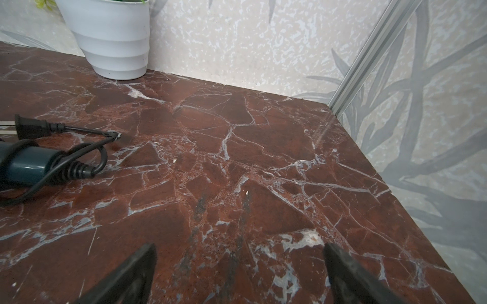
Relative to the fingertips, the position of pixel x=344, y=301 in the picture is lower.
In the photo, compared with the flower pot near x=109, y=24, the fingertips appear lower.
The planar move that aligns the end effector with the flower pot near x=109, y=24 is 19.3 centimeters left and 13.4 centimeters up.
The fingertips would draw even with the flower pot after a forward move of 24.0 centimeters.
